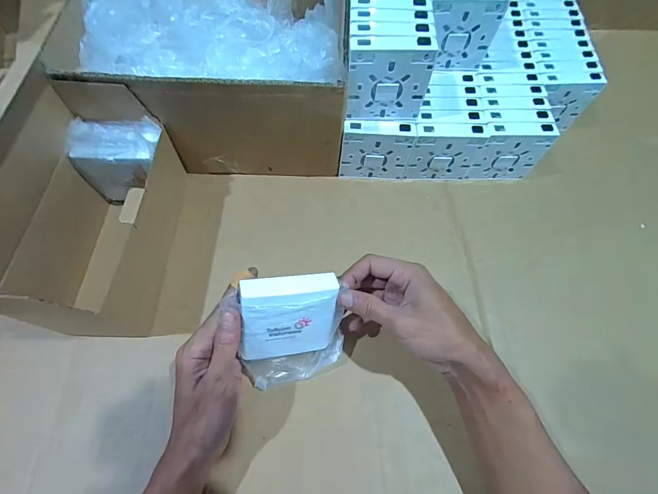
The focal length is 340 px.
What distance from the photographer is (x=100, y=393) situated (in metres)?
0.35

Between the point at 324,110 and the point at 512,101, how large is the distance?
24.7 centimetres

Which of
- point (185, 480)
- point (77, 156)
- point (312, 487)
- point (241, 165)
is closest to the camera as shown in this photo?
point (185, 480)

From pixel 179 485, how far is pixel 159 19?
494 mm

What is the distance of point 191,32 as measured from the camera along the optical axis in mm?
406

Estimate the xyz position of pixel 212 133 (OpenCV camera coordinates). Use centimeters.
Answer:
(-13.7, -13.3, 40.1)

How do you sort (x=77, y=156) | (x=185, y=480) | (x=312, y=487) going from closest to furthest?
(x=185, y=480) → (x=312, y=487) → (x=77, y=156)

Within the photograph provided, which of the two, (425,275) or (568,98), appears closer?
(425,275)

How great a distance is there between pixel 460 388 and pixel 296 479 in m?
0.18

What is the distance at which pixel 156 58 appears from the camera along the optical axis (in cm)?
39.7

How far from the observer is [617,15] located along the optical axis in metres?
0.64

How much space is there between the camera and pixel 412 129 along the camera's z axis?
15.87 inches

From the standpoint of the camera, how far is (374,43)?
332mm

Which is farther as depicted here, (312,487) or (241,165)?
(241,165)

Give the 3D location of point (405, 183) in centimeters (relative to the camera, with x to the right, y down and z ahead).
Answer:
(10.5, -8.8, 47.2)

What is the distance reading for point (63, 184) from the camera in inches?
14.13

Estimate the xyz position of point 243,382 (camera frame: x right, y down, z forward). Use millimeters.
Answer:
(-87, 138, 350)

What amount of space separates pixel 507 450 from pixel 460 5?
439 mm

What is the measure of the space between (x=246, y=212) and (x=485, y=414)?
1.157 feet

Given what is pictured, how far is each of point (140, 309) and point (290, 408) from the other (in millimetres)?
197

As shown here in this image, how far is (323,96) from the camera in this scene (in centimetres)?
34.5

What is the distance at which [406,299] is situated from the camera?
0.30 metres

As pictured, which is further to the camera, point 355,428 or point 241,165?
point 241,165
